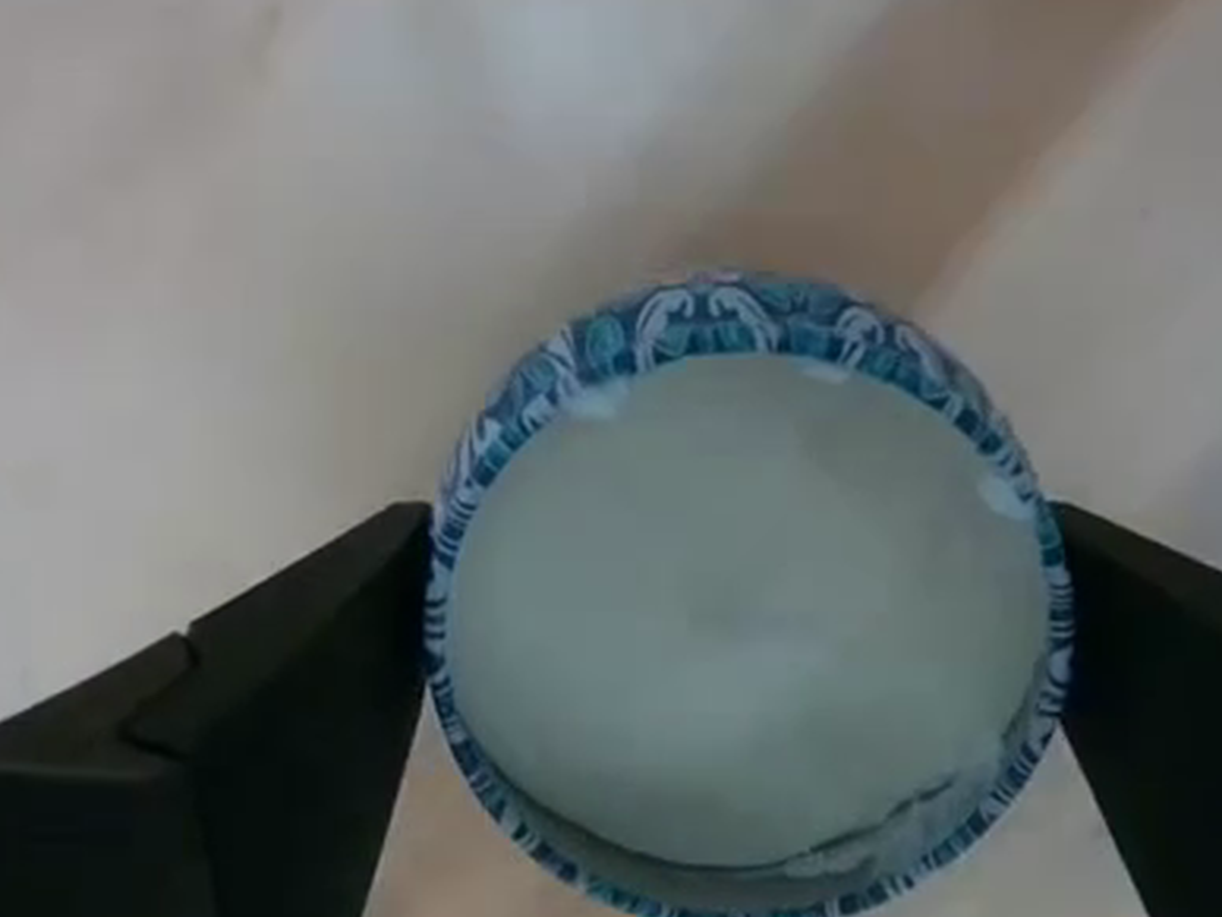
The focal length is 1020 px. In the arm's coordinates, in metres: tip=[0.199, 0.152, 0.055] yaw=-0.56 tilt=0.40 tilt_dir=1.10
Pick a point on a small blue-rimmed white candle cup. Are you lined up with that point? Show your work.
Small blue-rimmed white candle cup: at (751, 625)
Where the gripper would land: (738, 565)
Offset right in the image ≈ 0.000 m
Offset up in the image ≈ -0.004 m
Image right, in the arm's axes = (cos(yaw), sin(yaw)) = (cos(-0.56), sin(-0.56)) = (0.847, -0.531)
Image up, in the arm's axes = (-sin(yaw), cos(yaw)) = (0.531, 0.847)
Move = offset right × image right + offset up × image up = 0.000 × (0.847, -0.531) + (-0.004) × (0.531, 0.847) = (-0.002, -0.003) m
Target = tip + move = (0.199, 0.152) + (-0.002, -0.003) = (0.197, 0.149) m
Distance to move = √((-0.002)² + (-0.003)²) = 0.004 m
Lined up (within 0.02 m)? 0.004 < 0.02, so yes
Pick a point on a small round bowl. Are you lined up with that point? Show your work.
Small round bowl: at (716, 313)
Where the gripper would land: (738, 565)
Offset right in the image ≈ -0.003 m
Offset up in the image ≈ 0.024 m
Image right, in the arm's axes = (cos(yaw), sin(yaw)) = (cos(-0.56), sin(-0.56)) = (0.847, -0.531)
Image up, in the arm's axes = (-sin(yaw), cos(yaw)) = (0.531, 0.847)
Move = offset right × image right + offset up × image up = -0.003 × (0.847, -0.531) + 0.024 × (0.531, 0.847) = (0.010, 0.022) m
Target = tip + move = (0.199, 0.152) + (0.010, 0.022) = (0.209, 0.174) m
Distance to move = √(0.010² + 0.022²) = 0.024 m
Lined up (within 0.02 m)? 0.024 ≥ 0.02, so no
